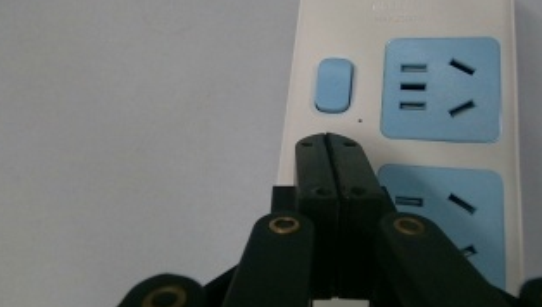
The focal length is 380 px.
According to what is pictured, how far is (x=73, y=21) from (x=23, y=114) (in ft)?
0.184

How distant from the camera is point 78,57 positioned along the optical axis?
0.645 feet

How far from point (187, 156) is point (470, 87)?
11.3cm

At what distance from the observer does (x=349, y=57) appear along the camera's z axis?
4.82 inches

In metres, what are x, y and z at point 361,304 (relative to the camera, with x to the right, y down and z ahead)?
(0.023, 0.038, 0.095)

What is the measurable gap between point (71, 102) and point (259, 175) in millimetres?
108

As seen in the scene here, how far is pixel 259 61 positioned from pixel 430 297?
5.14 inches

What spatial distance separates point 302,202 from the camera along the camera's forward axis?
2.90 inches

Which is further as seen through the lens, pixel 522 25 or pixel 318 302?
pixel 522 25

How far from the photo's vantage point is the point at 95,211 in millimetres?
173

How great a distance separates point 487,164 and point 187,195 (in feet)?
0.372

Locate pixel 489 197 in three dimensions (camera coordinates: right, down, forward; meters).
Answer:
(0.061, 0.012, 0.102)

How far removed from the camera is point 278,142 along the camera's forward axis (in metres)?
0.155

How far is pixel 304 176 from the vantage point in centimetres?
8.0

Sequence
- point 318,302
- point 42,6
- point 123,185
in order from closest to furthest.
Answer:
point 318,302 < point 123,185 < point 42,6

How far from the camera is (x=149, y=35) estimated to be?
0.611ft

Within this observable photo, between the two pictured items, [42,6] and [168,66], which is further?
[42,6]

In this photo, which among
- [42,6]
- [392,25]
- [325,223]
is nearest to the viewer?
[325,223]

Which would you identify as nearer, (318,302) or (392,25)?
(318,302)

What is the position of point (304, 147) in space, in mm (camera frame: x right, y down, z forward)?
(8, -2, 91)

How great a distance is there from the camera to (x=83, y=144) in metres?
0.183

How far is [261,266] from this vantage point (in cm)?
6.1

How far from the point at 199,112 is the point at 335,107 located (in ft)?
0.237
